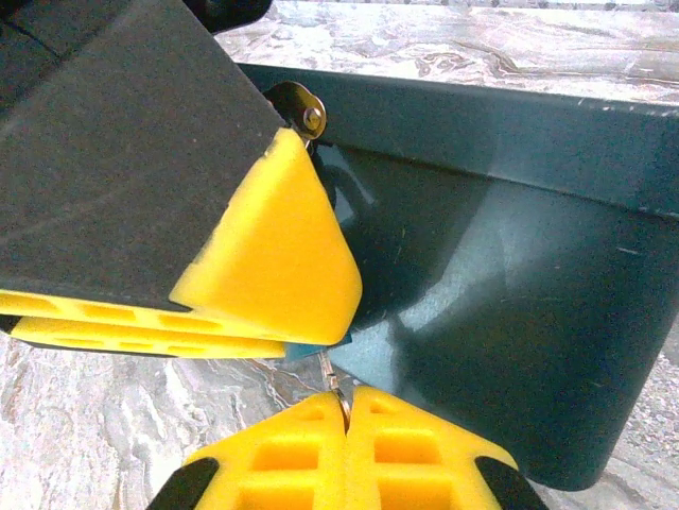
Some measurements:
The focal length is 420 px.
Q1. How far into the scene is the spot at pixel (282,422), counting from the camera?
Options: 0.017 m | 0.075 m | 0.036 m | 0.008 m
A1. 0.075 m

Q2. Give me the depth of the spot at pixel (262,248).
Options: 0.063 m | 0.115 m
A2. 0.063 m

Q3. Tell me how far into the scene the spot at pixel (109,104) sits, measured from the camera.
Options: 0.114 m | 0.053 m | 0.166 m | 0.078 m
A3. 0.053 m

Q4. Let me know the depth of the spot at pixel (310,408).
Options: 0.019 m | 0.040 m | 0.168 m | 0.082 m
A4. 0.082 m

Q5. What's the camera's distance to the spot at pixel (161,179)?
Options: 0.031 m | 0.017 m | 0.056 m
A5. 0.056 m

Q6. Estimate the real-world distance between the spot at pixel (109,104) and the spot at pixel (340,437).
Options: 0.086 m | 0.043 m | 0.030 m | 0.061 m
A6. 0.061 m

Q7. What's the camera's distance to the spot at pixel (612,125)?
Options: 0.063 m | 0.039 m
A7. 0.063 m

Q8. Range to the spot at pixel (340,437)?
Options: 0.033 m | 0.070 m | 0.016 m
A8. 0.070 m

